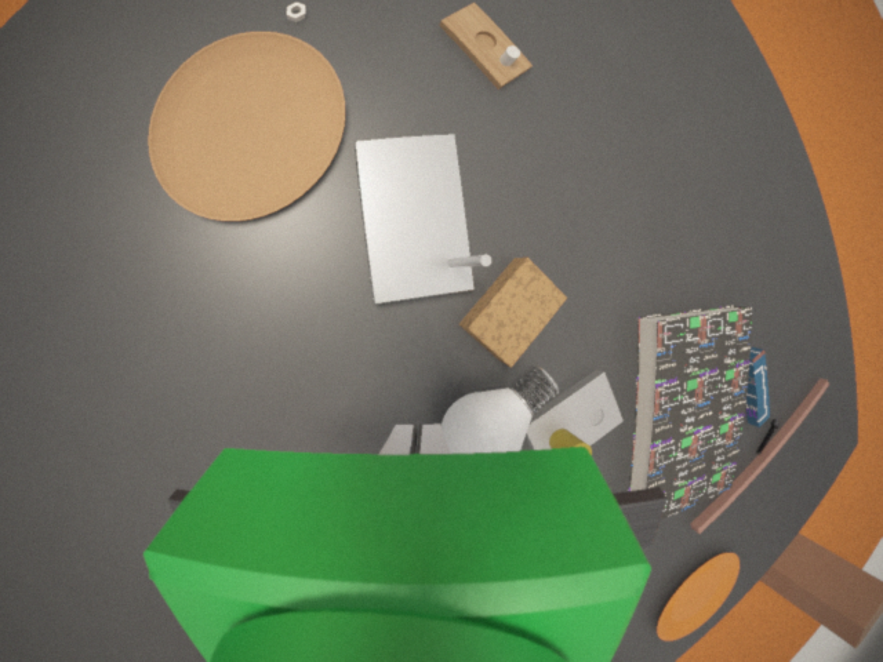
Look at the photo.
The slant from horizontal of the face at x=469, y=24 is 0°.
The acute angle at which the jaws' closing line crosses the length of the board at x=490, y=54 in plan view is 51°.
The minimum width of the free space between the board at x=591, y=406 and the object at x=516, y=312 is 5.3 cm.
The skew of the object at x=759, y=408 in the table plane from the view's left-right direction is 67°.
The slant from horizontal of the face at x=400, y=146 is 0°.
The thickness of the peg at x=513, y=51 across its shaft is 1.0 cm.
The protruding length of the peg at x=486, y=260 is 6.9 cm.
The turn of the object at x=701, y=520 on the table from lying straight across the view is 30°.
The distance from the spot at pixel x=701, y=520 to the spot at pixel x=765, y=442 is 12.5 cm.
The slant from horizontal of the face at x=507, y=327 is 0°.
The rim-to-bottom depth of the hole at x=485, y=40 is 0.5 cm.
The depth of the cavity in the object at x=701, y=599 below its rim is 0.9 cm.
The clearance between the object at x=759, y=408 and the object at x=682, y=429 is 1.6 cm.
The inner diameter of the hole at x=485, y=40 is 1.7 cm.
